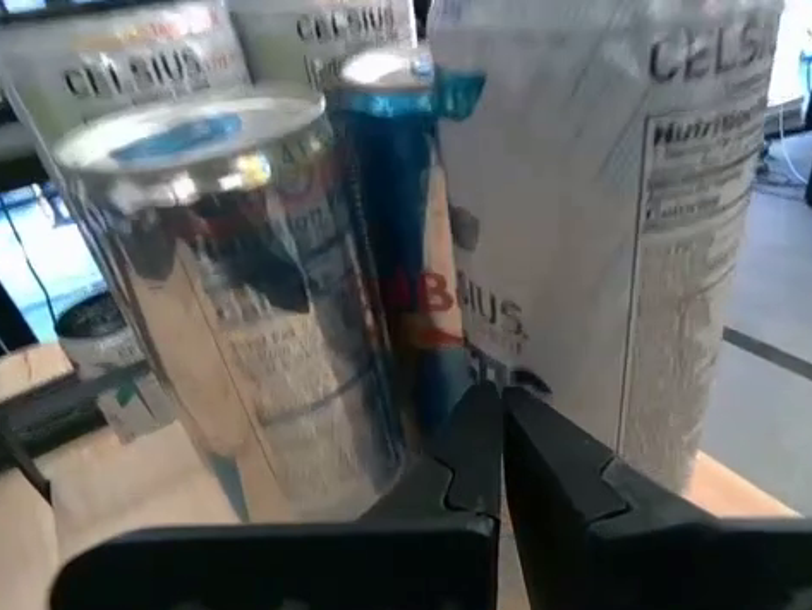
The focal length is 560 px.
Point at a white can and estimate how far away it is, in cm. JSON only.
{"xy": [603, 93], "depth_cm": 7.3}
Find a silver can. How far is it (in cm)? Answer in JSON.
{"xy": [205, 183], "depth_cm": 9.6}
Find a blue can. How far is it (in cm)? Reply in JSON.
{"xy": [385, 91], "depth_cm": 11.2}
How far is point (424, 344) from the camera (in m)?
0.143
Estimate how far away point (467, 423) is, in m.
0.085
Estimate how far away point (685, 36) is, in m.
0.069
